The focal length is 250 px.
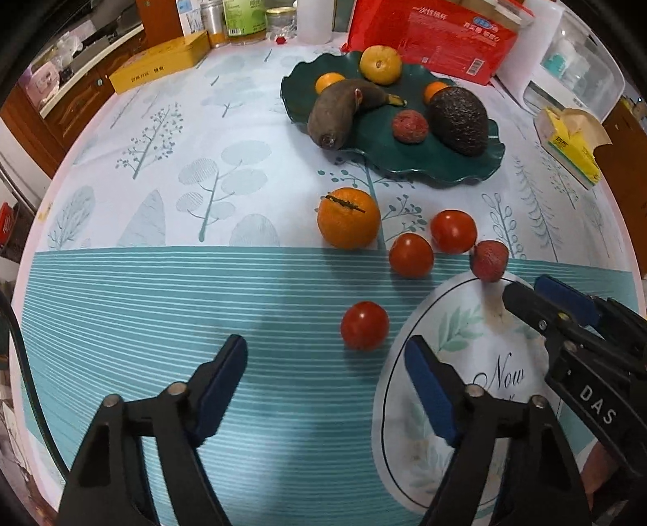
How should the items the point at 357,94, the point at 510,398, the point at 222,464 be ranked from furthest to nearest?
1. the point at 357,94
2. the point at 510,398
3. the point at 222,464

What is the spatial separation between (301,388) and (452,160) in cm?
22.6

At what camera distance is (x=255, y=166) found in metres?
0.189

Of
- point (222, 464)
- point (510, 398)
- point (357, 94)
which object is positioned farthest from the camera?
point (357, 94)

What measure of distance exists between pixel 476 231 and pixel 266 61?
35.3 centimetres

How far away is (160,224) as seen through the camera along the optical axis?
0.545ft

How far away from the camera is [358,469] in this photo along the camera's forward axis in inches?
4.48

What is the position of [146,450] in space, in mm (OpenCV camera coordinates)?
(-124, 128, 104)

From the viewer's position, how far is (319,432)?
12.3 centimetres

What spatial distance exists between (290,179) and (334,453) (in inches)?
7.56

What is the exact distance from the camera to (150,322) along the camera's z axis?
0.139 m

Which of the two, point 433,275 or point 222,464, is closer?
point 222,464

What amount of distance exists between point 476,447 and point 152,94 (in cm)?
47.8

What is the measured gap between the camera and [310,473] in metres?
0.112

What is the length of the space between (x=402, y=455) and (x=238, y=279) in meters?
0.155

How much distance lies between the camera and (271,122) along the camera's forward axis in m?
0.211

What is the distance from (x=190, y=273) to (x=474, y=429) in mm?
174

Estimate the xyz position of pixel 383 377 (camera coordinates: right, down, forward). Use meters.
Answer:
(0.036, 0.069, 0.137)

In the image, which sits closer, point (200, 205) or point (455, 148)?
point (200, 205)

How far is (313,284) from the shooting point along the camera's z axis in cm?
15.6

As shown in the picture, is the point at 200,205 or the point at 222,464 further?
the point at 200,205

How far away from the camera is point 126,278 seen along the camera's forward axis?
148mm

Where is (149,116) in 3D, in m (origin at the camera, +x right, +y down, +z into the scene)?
(-0.222, -0.192, 0.223)
